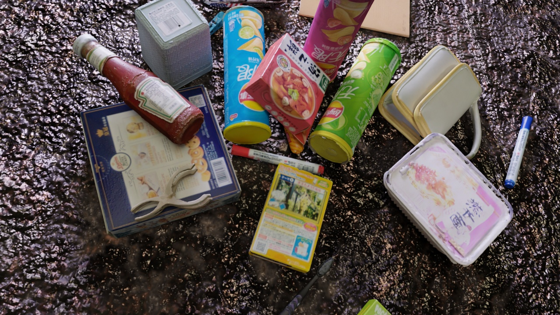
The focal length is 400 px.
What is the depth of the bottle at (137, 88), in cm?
55.1
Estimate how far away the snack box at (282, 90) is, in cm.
60.4
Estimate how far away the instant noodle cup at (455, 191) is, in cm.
61.3
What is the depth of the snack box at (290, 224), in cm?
58.2
